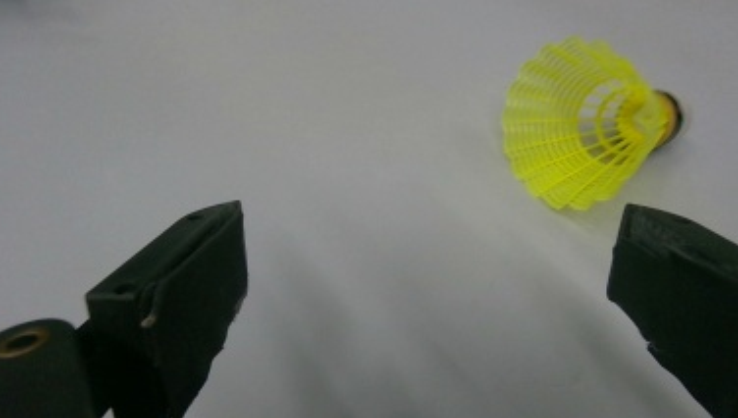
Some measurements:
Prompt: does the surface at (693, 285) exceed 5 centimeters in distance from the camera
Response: yes

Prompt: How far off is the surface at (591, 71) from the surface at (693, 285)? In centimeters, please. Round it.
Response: 13 centimeters

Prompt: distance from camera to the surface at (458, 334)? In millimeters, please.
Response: That's 144 millimeters.

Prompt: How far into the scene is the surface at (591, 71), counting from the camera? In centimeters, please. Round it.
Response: 17 centimeters, roughly.

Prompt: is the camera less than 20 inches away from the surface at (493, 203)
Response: yes

